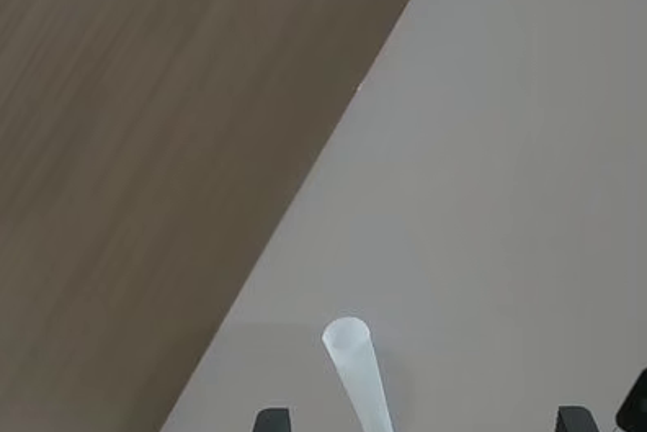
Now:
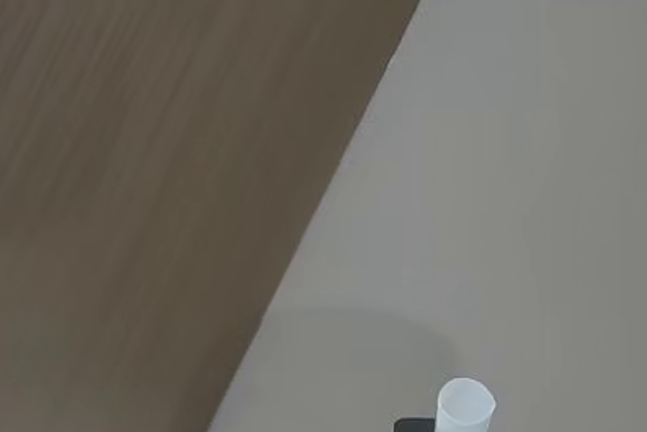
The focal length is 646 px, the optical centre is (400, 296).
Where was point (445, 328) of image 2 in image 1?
[396, 348]
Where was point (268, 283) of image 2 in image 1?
[225, 297]
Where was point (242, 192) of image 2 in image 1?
[205, 204]
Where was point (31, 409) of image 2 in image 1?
out of view
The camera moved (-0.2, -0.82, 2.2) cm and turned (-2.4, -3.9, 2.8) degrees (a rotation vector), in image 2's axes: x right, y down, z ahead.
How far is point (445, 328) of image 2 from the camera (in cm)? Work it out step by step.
Match in image 1: (396, 348)
Lens distortion: small
Corrected for the turn = (396, 348) rotated by (2.4, 3.9, -2.8) degrees = (442, 320)
Disparity in y = 320 - 328 = -8 px, too small to triangulate
Depth by eye ≈ 73.3 cm
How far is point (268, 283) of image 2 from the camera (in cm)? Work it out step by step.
Match in image 1: (225, 297)
Lens distortion: small
Corrected for the turn = (225, 297) rotated by (2.4, 3.9, -2.8) degrees = (271, 277)
Disparity in y = 277 - 283 = -6 px, too small to triangulate
Depth by eye ≈ 80.1 cm
